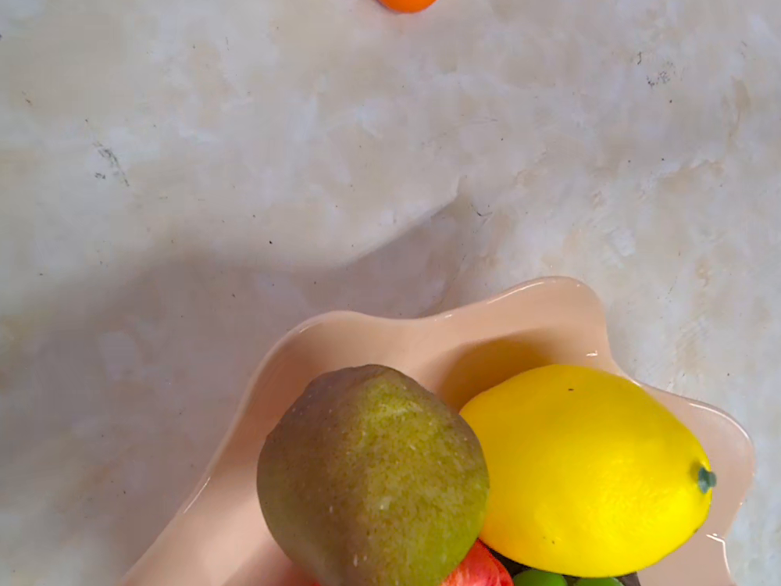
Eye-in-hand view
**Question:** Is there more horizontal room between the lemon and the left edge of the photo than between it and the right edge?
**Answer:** yes

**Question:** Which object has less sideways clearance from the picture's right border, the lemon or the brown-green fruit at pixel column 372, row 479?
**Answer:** the lemon

